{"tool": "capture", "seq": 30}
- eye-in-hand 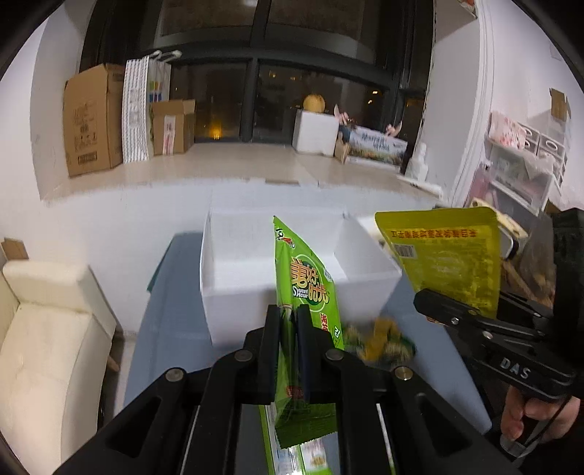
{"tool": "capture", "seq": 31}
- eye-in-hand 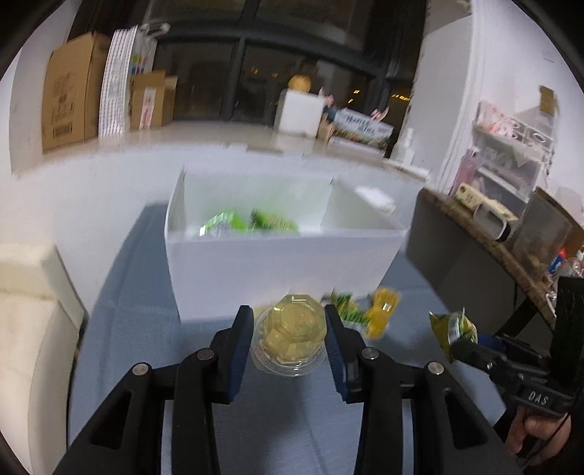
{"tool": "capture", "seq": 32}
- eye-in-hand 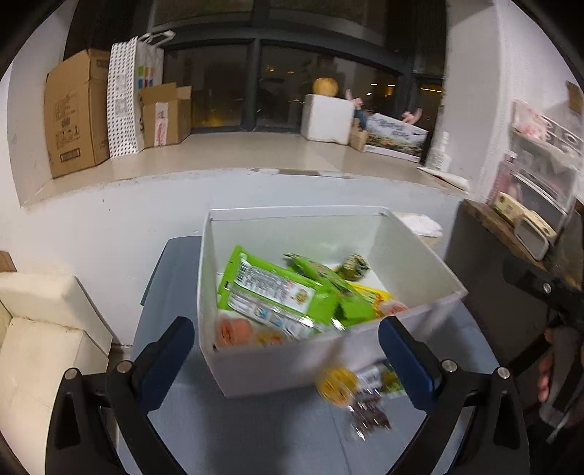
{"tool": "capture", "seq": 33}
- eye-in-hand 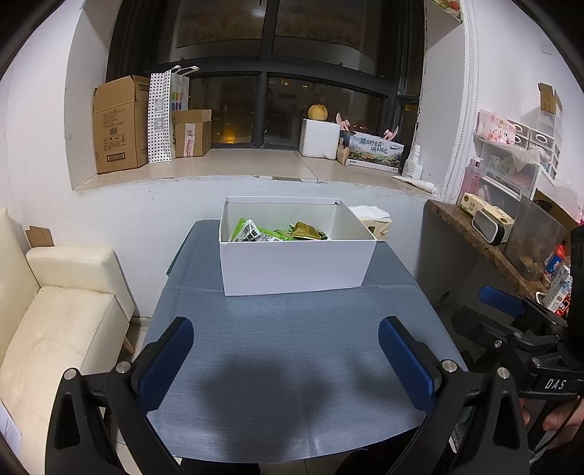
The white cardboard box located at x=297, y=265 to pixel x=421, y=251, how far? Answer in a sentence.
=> The segment joining the white cardboard box located at x=297, y=265 and pixel x=421, y=251 has a length of 0.785 m.
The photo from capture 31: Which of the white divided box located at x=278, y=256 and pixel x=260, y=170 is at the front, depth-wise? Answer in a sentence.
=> Checking the white divided box located at x=278, y=256 against pixel x=260, y=170, the one with less depth is the white divided box located at x=278, y=256.
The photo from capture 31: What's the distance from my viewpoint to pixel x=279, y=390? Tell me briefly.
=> The distance from the camera to pixel x=279, y=390 is 0.197 m.
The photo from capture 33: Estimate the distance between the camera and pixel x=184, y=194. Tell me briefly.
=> From the lens, pixel x=184, y=194 is about 0.621 m away.
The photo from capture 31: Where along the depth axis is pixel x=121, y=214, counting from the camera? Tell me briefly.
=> The camera sees pixel x=121, y=214 at a depth of 0.451 m.
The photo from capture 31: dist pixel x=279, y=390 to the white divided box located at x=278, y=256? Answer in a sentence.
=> The distance of pixel x=279, y=390 from the white divided box located at x=278, y=256 is about 0.137 m.
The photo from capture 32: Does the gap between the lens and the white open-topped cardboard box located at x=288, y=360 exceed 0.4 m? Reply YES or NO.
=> NO.
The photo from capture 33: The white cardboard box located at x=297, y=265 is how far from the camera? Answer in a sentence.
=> The white cardboard box located at x=297, y=265 appears at a camera distance of 0.390 m.
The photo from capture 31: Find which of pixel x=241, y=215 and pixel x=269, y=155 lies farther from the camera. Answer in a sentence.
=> Of pixel x=241, y=215 and pixel x=269, y=155, the one farther from the camera is pixel x=269, y=155.
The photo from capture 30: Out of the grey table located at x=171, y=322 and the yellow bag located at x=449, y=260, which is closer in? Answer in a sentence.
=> Of the grey table located at x=171, y=322 and the yellow bag located at x=449, y=260, the shallower in depth is the yellow bag.
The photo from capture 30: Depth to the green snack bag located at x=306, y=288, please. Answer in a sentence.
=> By my estimate, the green snack bag located at x=306, y=288 is 0.144 m from the camera.
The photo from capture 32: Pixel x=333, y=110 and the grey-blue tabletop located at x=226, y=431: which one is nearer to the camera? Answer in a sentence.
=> In the comparison between pixel x=333, y=110 and the grey-blue tabletop located at x=226, y=431, the closer to the camera is the grey-blue tabletop located at x=226, y=431.
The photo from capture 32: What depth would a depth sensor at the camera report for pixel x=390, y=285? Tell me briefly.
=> The scene depth at pixel x=390, y=285 is 0.351 m.
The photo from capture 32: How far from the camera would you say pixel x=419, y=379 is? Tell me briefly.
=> The depth of pixel x=419, y=379 is 0.064 m.
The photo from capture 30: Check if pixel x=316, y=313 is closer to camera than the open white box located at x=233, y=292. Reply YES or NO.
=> YES.
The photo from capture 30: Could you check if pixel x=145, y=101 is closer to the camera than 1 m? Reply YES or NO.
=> YES.
